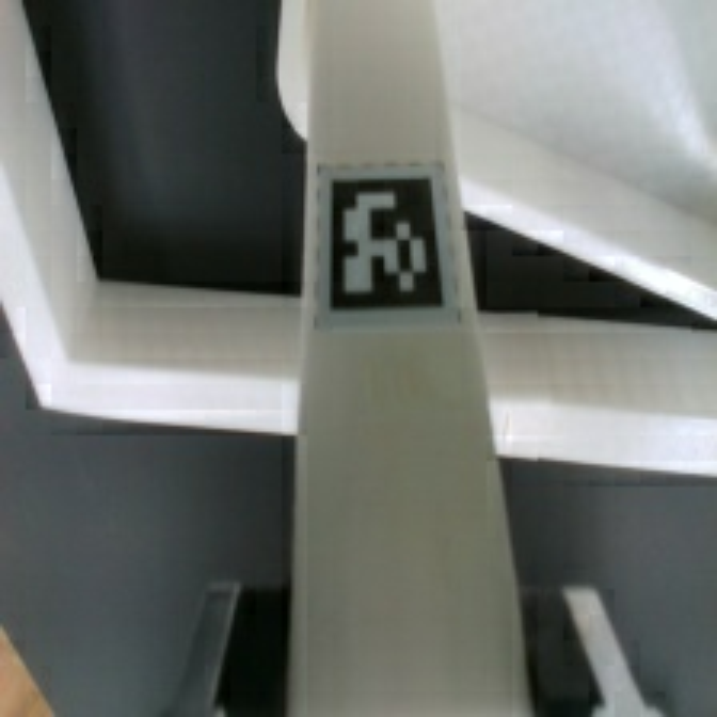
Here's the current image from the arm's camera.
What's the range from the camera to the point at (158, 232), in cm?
Looks like 22.4 centimeters.

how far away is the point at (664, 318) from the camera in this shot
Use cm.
22.4 centimeters, roughly.

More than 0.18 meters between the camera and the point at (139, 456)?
Yes

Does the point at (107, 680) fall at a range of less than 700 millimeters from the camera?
Yes

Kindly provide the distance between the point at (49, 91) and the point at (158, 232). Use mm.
Around 50 millimeters.

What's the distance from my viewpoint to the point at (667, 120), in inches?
Roughly 7.2 inches from the viewpoint.

